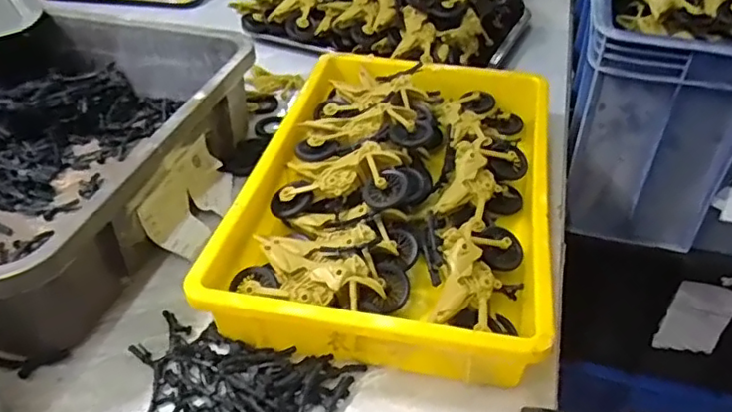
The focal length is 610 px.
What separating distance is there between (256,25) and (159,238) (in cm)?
39.4

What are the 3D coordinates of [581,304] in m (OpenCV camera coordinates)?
(0.264, 0.120, 0.726)

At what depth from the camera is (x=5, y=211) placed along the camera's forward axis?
21.81 inches

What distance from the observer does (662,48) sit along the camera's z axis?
50.2 centimetres

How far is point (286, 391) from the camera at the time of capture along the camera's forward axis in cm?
39.6

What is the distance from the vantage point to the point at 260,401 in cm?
39.2

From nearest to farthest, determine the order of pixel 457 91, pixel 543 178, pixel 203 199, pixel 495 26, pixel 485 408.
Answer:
pixel 485 408, pixel 543 178, pixel 203 199, pixel 457 91, pixel 495 26

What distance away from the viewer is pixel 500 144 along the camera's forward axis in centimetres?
56.0

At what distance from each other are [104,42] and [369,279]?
42.3 centimetres

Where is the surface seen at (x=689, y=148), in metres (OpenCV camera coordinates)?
(0.311, -0.055, 0.569)

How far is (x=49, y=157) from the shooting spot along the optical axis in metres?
0.601

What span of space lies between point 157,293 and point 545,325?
29.6 cm

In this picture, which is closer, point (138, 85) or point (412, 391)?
point (412, 391)

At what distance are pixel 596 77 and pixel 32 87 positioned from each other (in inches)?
21.11

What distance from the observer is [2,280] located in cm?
36.7

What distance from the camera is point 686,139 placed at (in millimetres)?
564

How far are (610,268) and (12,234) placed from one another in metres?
0.603

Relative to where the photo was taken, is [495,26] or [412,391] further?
[495,26]

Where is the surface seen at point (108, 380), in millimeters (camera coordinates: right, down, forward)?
(-176, 120, 420)

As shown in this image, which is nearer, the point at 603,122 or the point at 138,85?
the point at 603,122

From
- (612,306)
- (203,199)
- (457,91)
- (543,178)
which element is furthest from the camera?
(612,306)

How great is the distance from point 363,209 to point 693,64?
30.5 cm

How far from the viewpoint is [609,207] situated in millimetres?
626
